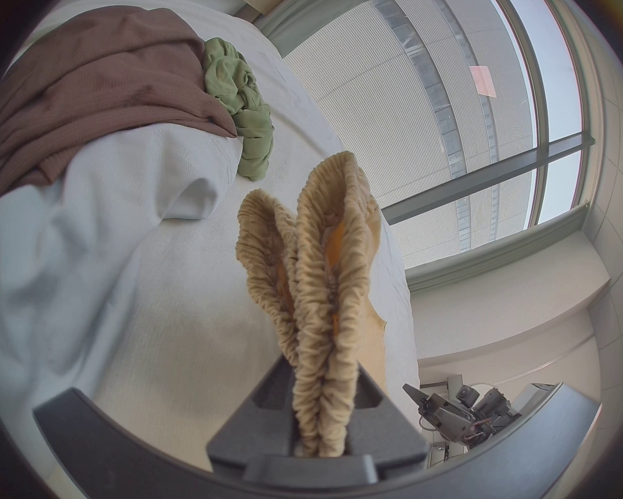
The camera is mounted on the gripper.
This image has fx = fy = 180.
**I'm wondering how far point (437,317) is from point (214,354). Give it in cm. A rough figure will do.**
Close to 217 cm.

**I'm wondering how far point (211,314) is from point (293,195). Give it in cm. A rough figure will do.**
Close to 23 cm.

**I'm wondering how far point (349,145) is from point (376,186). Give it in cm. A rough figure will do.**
Close to 39 cm.

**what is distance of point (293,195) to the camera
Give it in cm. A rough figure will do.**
About 30 cm.

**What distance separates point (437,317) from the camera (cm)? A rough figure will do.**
I'd estimate 161 cm.

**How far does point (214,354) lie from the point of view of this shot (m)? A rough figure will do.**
About 0.12 m from the camera.

